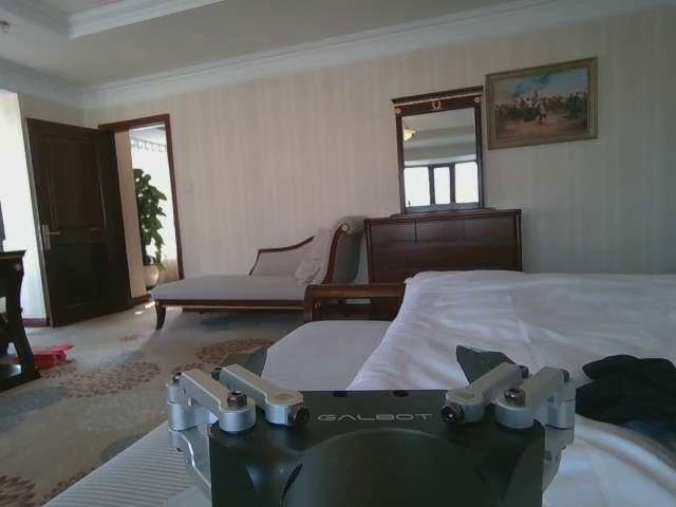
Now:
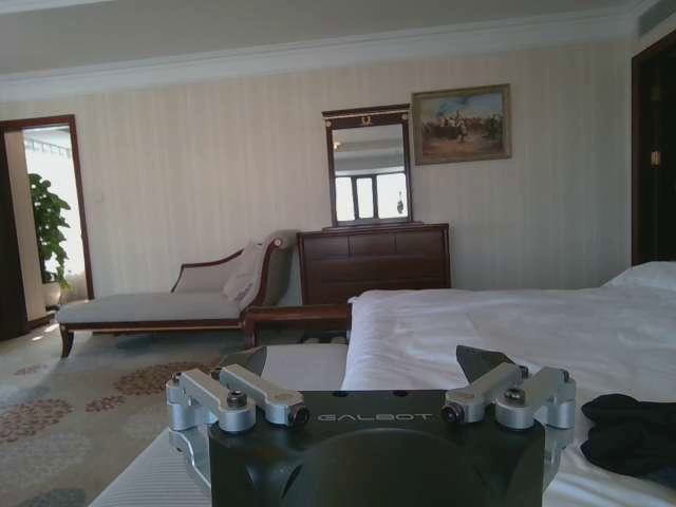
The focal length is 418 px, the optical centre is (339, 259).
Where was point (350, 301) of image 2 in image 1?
[405, 282]
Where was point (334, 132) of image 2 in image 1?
[404, 119]
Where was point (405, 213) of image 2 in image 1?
[476, 200]
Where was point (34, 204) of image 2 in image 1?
[137, 195]
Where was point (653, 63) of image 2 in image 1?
out of view
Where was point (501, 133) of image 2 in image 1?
[585, 112]
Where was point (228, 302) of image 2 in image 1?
[298, 285]
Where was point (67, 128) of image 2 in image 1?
[163, 126]
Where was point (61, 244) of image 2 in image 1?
[159, 231]
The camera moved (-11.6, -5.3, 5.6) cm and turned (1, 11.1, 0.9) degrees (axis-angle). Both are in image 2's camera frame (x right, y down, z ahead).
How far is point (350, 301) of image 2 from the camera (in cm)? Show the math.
Same point in image 1: (405, 282)
Lens distortion: small
With the camera's turn undone = (405, 282) rotated by (-1, -11.1, -0.9) degrees = (324, 289)
Disparity in x = 324 - 350 = -26 px
Pixels from centre = 324 - 339 = -15 px
Depth = (focal length * move right - pixels from centre * move ahead) / disparity = (418 * (-11.6) - (-15) * 5.6) / (-26) = (-4848.8 - (-84)) / (-26) = -4764.8 / (-26) = 183.3 cm
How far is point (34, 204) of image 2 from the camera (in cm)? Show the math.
Same point in image 1: (137, 195)
Lens distortion: small
With the camera's turn undone = (137, 195) rotated by (-1, -11.1, -0.9) degrees = (25, 199)
Disparity in x = 25 - 34 = -9 px, too small to triangulate
Depth ~ 431.0 cm
